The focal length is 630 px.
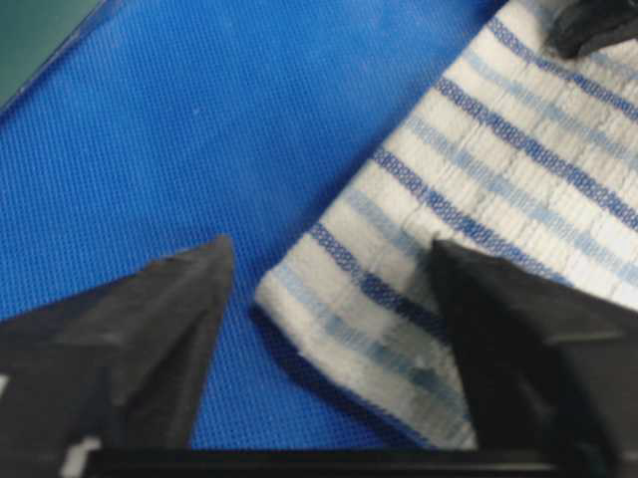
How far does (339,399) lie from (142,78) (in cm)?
10.1

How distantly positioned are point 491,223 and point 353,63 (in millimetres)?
58

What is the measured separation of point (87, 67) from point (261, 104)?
0.05 metres

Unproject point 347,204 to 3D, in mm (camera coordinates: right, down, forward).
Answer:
(11, -8, 171)

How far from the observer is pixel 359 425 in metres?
0.15

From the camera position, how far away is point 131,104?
6.74 inches

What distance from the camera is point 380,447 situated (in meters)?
0.15

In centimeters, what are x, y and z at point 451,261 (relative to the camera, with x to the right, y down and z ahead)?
(3.3, 0.6, 14.7)

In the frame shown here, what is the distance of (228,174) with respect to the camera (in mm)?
165

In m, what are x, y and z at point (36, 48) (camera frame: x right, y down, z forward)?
(-0.074, -0.051, 0.173)

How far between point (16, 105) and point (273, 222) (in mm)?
78

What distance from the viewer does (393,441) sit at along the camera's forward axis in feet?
0.49

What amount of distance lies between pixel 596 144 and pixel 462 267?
0.06 metres

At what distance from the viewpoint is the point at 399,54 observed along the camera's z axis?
17.6 centimetres

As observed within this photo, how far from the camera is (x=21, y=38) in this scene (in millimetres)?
174

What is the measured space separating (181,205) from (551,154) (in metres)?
0.10

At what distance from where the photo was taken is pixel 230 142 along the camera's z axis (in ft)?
0.55

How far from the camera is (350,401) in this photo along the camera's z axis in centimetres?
15.1
